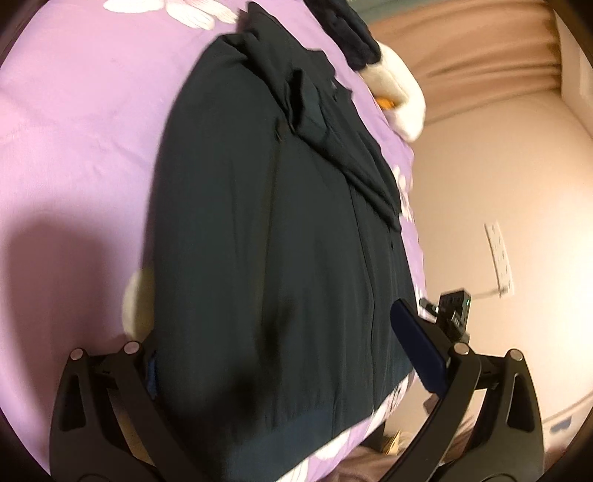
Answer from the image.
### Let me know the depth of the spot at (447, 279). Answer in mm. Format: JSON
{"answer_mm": 1064}

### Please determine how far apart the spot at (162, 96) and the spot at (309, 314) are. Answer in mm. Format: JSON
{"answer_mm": 190}

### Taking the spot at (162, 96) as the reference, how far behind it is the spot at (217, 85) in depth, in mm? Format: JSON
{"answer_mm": 32}

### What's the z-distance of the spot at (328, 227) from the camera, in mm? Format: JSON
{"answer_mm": 226}

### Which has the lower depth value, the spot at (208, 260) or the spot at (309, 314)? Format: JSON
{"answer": "spot at (208, 260)"}

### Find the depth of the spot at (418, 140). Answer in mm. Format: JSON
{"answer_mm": 1465}

